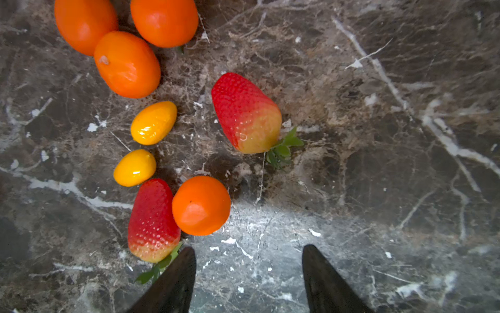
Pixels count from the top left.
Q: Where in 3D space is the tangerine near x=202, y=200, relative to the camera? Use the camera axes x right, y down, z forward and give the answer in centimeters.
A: -3.3, 3.0, 12.1
